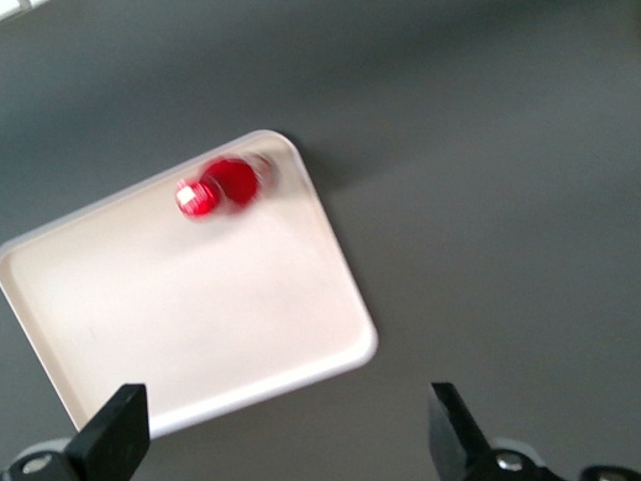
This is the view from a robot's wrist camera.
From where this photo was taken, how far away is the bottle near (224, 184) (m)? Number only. 0.406
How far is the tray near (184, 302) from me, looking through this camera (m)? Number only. 0.497
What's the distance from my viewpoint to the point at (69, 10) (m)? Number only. 0.452
